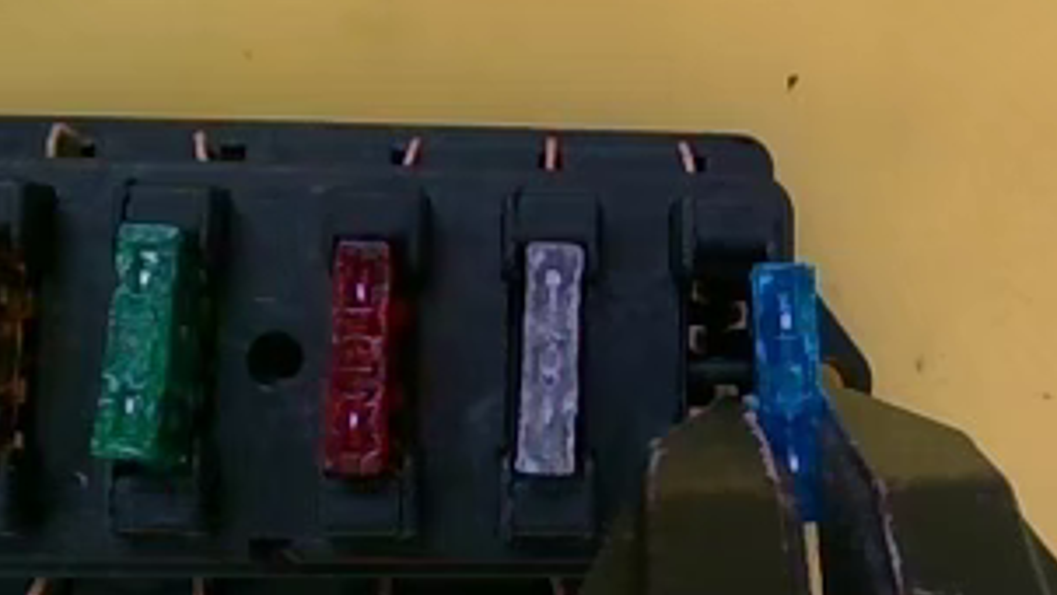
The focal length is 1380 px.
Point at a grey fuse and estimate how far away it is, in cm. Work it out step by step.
Position in the image: (554, 264)
Endpoints: (544, 475), (557, 244)
Size in the image = √((557 - 544)² + (475 - 244)²) = 231 px
Real size ≈ 2.1 cm
Depth = focal length · real size / size in the image = 1380 · 2.1 / 231 = 12.5 cm
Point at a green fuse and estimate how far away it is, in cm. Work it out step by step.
Position in the image: (152, 362)
Endpoints: (141, 465), (170, 225)
Size in the image = √((170 - 141)² + (465 - 225)²) = 242 px
Real size ≈ 2.1 cm
Depth = focal length · real size / size in the image = 1380 · 2.1 / 242 = 12.0 cm
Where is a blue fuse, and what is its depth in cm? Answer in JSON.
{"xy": [789, 344], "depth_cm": 11.2}
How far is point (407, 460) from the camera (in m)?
0.12
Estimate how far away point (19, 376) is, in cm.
12.2
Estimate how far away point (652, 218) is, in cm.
13.0
